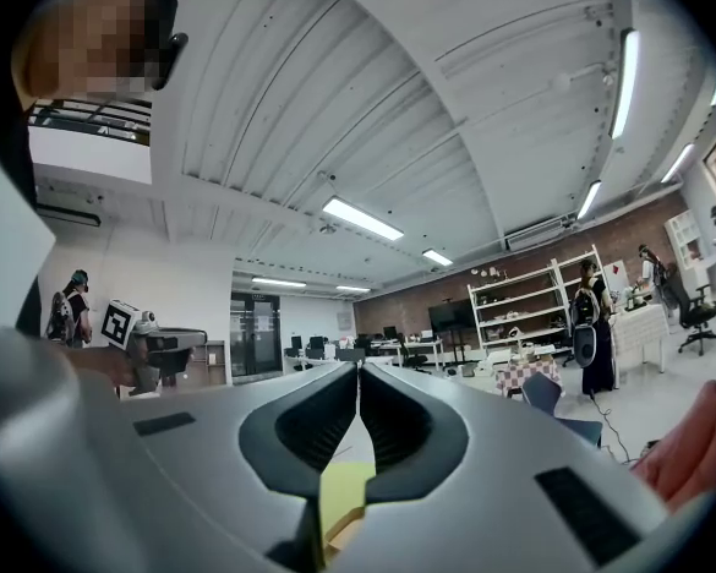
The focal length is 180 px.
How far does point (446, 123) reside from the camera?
1213 millimetres

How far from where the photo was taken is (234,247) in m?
2.773

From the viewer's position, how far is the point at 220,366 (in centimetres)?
216.4

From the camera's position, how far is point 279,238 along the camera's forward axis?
2.872 meters

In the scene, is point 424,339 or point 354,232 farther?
point 424,339

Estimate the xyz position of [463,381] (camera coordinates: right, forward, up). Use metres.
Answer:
(2.159, 3.297, -1.992)

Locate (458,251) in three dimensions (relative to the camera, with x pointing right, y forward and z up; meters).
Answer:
(2.534, 4.234, 0.860)

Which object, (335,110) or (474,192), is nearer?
(335,110)

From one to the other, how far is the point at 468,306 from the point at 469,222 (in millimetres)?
2332

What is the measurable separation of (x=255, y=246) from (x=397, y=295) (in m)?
4.644

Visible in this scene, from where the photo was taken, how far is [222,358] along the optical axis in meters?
2.218

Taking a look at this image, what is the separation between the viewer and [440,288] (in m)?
5.206

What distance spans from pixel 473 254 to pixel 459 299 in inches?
51.66

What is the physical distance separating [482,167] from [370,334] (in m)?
6.202

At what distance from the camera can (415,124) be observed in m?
1.252

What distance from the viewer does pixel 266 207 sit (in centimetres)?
194.9

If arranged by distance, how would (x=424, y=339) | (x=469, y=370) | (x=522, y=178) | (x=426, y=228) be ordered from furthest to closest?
1. (x=424, y=339)
2. (x=469, y=370)
3. (x=426, y=228)
4. (x=522, y=178)

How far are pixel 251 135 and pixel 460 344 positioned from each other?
5.782 m

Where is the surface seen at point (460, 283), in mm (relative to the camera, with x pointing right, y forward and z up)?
(2884, 4759, 61)

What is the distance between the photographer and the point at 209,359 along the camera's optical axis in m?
2.086

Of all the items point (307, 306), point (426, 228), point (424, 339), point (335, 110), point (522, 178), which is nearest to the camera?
point (335, 110)

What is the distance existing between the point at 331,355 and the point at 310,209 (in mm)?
3049

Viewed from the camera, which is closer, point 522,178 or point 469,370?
point 522,178
